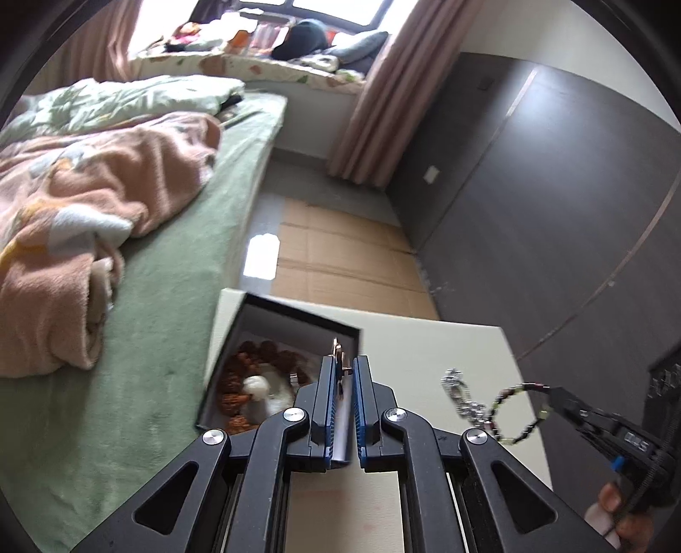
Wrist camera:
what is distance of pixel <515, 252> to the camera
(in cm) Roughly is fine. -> Around 72cm.
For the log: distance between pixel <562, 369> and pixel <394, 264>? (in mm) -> Roughly 843mm in a straight line.
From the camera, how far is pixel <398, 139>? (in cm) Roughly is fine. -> It's roughly 133cm from the lens.
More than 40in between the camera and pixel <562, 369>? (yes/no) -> No.
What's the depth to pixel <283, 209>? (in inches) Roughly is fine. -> The depth is 46in.
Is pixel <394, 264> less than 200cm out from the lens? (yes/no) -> Yes.
